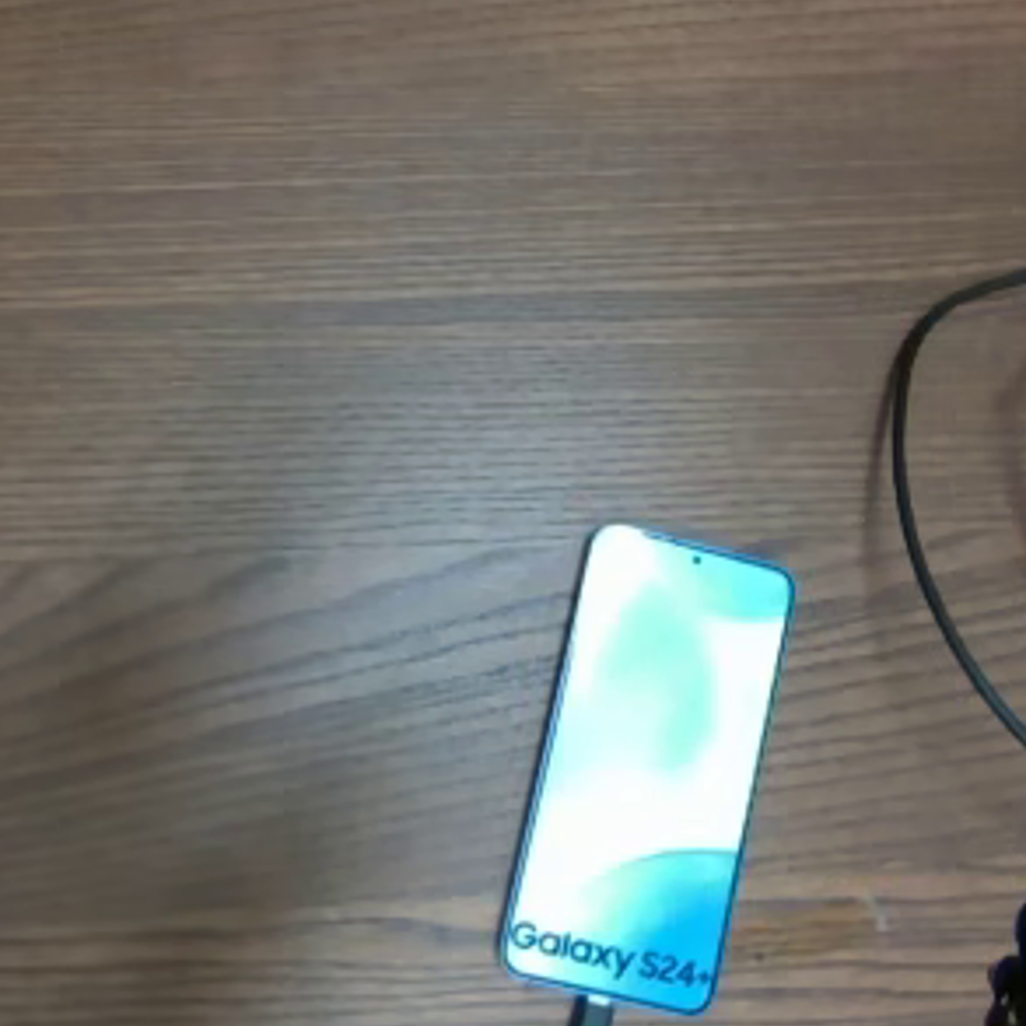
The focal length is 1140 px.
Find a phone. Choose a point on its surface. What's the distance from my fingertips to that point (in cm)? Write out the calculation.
Where the fingertips would meet: at (387, 958), depth ≈ 9.5 cm
Phone: at (632, 838), depth ≈ 38.9 cm
Forward = object depth − fingertip depth = 38.9 − 9.5 = 29.4 cm
Right of the fingertips ≈ 8.1 cm
Down from the fingertips ≈ 6.3 cm
Total distance = √(forward² + right² + down²) = √(29.4² + 8.1² + 6.3²) = 31.1 cm
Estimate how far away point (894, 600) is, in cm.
41.6
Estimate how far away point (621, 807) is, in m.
0.390
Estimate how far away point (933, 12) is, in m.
0.443
